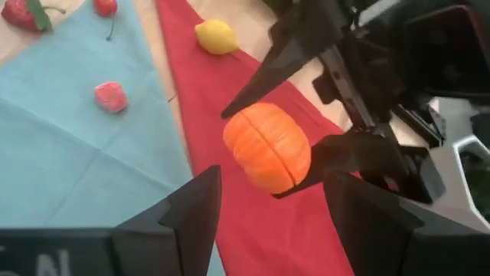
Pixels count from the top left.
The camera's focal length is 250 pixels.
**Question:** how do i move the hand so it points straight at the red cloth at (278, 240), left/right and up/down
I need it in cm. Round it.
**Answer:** Go 3 centimeters to the right and 16 centimeters down.

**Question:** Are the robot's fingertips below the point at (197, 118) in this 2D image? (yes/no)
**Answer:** Yes.

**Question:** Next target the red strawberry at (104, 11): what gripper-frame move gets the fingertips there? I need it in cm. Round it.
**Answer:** 17 centimeters to the left, 9 centimeters up and 22 centimeters forward in the gripper frame.

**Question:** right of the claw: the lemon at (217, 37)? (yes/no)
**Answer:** no

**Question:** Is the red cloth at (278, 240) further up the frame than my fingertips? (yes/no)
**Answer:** No.

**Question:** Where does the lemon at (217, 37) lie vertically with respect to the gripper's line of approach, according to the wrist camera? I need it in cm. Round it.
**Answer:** Target offset 6 centimeters up.

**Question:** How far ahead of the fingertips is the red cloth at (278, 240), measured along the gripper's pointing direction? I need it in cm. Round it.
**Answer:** 14 centimeters ahead.

